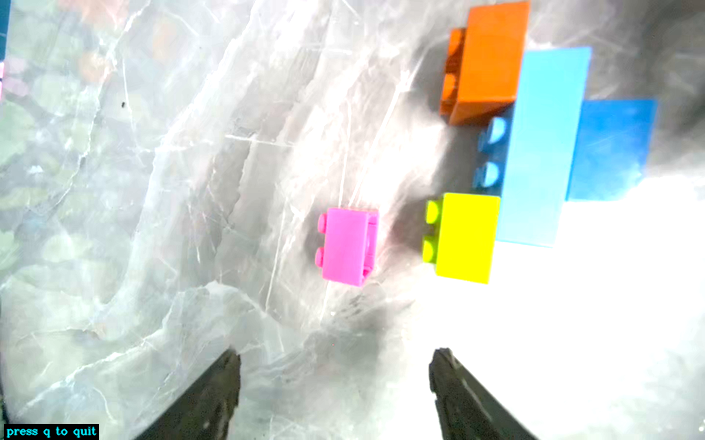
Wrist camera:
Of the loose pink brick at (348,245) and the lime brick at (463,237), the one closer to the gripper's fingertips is the loose pink brick.
